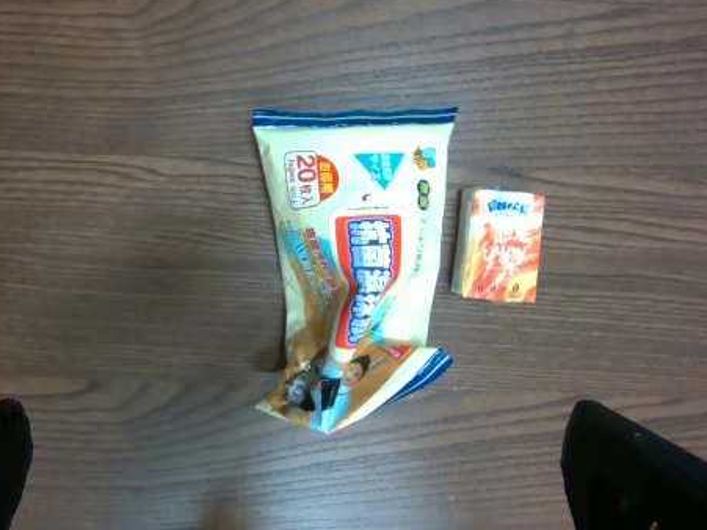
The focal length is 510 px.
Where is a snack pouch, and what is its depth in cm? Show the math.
Position in the image: (353, 162)
Opposite edges: (354, 111), (358, 418)
Apparent span = sqrt((358 - 354)^2 + (418 - 111)^2) = 307 px
True span ≈ 20.2 cm
Depth = focal length * true span / apparent span = 510 * 20.2 / 307 = 33.6 cm
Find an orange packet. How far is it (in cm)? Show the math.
Position in the image: (496, 270)
Opposite edges: (493, 300), (504, 191)
Apparent span = sqrt((504 - 493)^2 + (300 - 191)^2) = 110 px
True span ≈ 7.3 cm
Depth = focal length * true span / apparent span = 510 * 7.3 / 110 = 33.8 cm
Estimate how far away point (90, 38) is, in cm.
35.3
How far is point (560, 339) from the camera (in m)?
0.372
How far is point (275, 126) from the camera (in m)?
0.344
